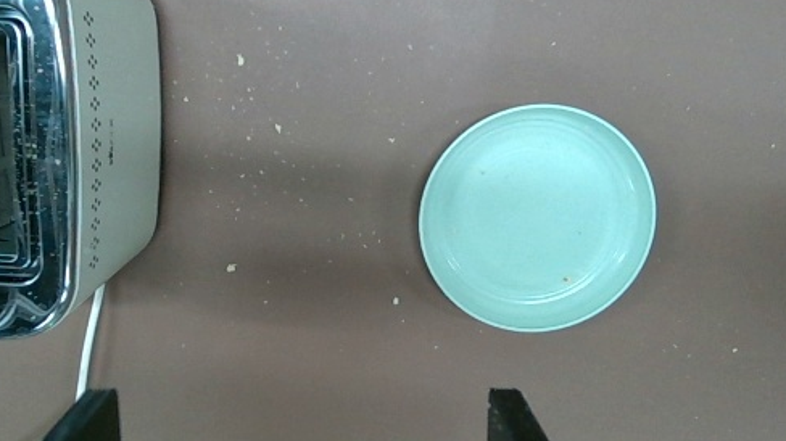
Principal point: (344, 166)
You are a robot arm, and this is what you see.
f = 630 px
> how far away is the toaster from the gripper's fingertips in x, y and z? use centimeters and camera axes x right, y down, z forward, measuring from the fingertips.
(-16.4, -13.4, 18.7)
